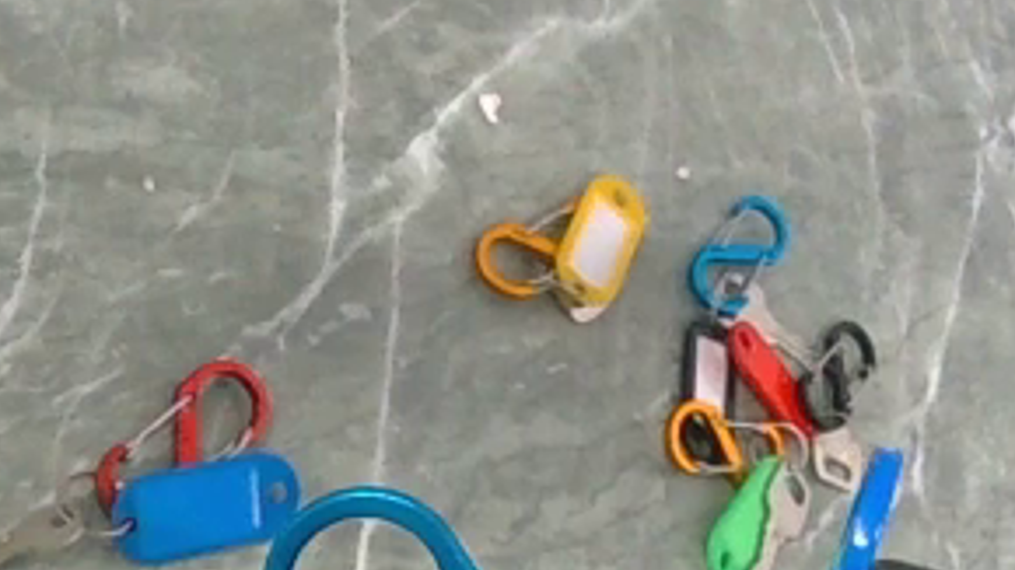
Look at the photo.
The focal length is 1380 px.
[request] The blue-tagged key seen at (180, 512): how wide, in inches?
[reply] ~0.8 in
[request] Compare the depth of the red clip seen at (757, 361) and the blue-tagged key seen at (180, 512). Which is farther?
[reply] the red clip
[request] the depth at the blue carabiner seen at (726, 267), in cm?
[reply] ~45.1 cm
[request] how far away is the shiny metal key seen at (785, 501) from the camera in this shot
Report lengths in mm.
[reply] ~443 mm
